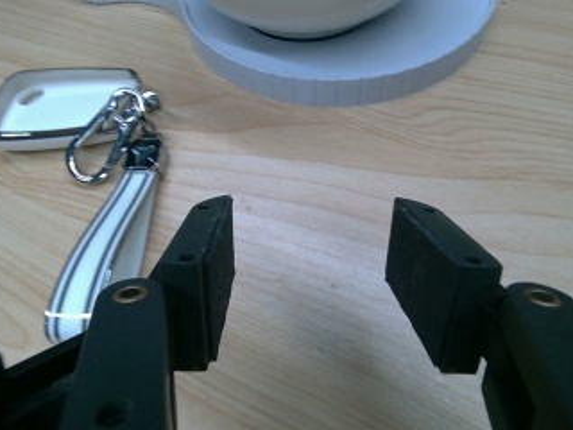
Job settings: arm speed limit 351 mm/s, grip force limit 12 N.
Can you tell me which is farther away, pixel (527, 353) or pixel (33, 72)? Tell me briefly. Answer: Of pixel (527, 353) and pixel (33, 72), the camera is farther from pixel (33, 72).
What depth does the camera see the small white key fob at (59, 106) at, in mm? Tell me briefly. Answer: In this image, the depth of the small white key fob at (59, 106) is roughly 174mm.
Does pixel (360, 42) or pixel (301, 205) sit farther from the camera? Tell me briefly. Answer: When pixel (360, 42) and pixel (301, 205) are compared by camera distance, the farther is pixel (360, 42).
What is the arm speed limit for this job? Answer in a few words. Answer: 351 mm/s
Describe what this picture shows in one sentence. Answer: Two black gripper fingers are held open over a light wood-grain surface, with a white key fob on a striped strap at the left and a white bowl-like object on a round grey base at the top.
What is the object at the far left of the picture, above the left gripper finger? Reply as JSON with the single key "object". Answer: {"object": "white key fob with a metal clip and striped strap"}
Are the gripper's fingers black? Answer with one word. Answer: Yes
